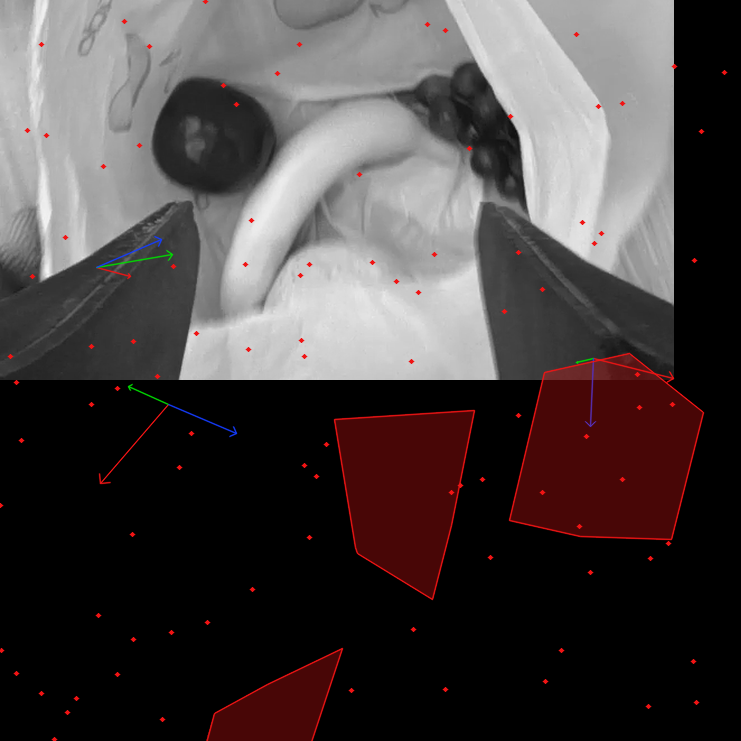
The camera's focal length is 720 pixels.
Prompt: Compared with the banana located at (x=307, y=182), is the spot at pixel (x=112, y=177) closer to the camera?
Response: Yes

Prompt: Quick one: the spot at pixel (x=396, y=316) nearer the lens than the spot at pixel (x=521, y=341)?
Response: No

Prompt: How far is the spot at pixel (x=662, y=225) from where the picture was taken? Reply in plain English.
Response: 44.3 centimeters or so.

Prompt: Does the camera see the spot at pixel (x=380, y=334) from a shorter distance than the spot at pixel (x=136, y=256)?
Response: No

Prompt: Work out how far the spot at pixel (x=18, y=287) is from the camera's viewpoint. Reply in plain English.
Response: I'd estimate 37.1 centimeters.

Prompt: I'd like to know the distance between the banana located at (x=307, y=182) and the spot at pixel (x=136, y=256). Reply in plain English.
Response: Approximately 27.0 centimeters.

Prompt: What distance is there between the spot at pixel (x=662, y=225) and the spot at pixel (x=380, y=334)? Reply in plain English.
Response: Approximately 24.8 centimeters.

